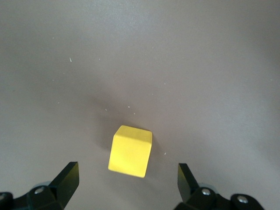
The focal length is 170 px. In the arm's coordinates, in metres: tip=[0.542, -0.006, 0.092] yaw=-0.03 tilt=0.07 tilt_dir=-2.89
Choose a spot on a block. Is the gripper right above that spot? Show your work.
Block: at (130, 151)
Spot straight below the gripper: (134, 150)
Error right in the picture ≈ -0.005 m
Error up in the picture ≈ -0.001 m
Picture right, in the arm's axes = (cos(yaw), sin(yaw)) = (cos(-0.03), sin(-0.03)) = (1.000, -0.030)
Picture up, in the arm's axes = (-sin(yaw), cos(yaw)) = (0.030, 1.000)
Move = error right * picture right + error up * picture up = -0.005 * (1.000, -0.030) + (-0.001) * (0.030, 1.000) = (-0.005, -0.001) m
Target = tip + move = (0.542, -0.006) + (-0.005, -0.001) = (0.537, -0.007) m
Length of the move = sqrt((-0.005)^2 + (-0.001)^2) = 0.005 m
Lined up (within 0.02 m)? 0.005 < 0.02, so yes
